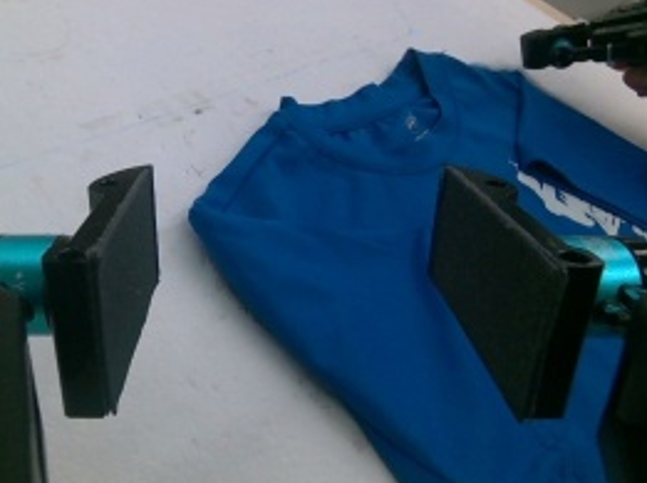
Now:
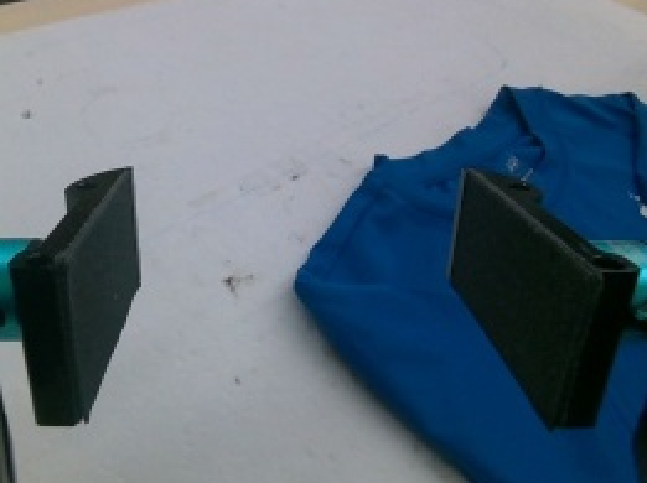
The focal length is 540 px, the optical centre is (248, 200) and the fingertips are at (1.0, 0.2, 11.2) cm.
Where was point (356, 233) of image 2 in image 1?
[257, 170]
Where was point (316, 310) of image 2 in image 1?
[210, 243]
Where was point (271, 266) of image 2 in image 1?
[166, 196]
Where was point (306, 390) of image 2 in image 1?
[193, 320]
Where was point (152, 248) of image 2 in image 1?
[34, 167]
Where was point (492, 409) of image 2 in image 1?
[375, 344]
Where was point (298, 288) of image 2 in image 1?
[193, 220]
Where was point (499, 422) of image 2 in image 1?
[381, 356]
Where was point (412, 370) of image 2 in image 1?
[303, 304]
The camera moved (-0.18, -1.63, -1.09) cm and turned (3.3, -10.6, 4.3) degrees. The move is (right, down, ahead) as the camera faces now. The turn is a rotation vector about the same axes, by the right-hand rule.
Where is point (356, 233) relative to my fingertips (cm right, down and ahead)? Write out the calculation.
Same point in image 1: (257, 170)
Lens distortion: small
Without the rotation = (257, 170) rotated by (-3.3, 10.6, -4.3) degrees = (357, 196)
Disparity in y = 196 - 233 = -37 px
Pixels from centre = 196 - 200 = -4 px
Depth = (focal length × move down - pixels from centre × move ahead) / disparity = (540 × (-1.63) - (-4) × (-1.09)) / (-37) = (-880.2 - 4.36) / (-37) = -884.56 / (-37) = 23.9 cm
Right of the camera = (x - centre x) × depth / focal length = (356 - 248) × 23.9 / 540 = 4.8 cm
Down from the camera = (y - centre y) × depth / focal length = (233 - 200) × 23.9 / 540 = 1.5 cm
Offset = (right, down, depth) - fingertips = (4.8, 1.5, 23.9) - (1.0, 0.2, 11.2) = (3.8, 1.3, 12.7) cm
Between the fingers? no
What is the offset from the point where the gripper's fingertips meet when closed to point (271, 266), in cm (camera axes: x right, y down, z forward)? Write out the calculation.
Same point in image 1: (166, 196)
Lens distortion: small
Without the rotation = (166, 196) rotated by (-3.3, 10.6, -4.3) degrees = (268, 229)
Disparity in y = 229 - 266 = -37 px
Pixels from centre = 229 - 200 = 29 px
Depth = (focal length × move down - pixels from centre × move ahead) / disparity = (540 × (-1.63) - 29 × (-1.09)) / (-37) = (-880.2 - (-31.61)) / (-37) = -848.59 / (-37) = 22.9 cm
Right of the camera = (x - centre x) × depth / focal length = (271 - 248) × 22.9 / 540 = 1.0 cm
Down from the camera = (y - centre y) × depth / focal length = (266 - 200) × 22.9 / 540 = 2.8 cm
Offset = (right, down, depth) - fingertips = (1.0, 2.8, 22.9) - (1.0, 0.2, 11.2) = (0.0, 2.6, 11.7) cm
Between the fingers? no
